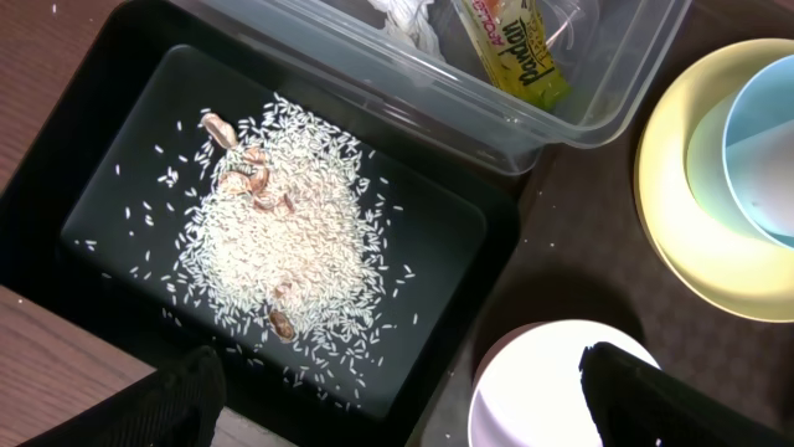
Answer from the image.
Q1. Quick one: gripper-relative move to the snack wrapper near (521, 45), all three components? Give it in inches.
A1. Right 3.0 inches, up 2.4 inches, forward 8.1 inches.

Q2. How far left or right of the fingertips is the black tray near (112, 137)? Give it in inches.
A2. Left 7.5 inches.

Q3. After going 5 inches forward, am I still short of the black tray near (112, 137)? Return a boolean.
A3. True

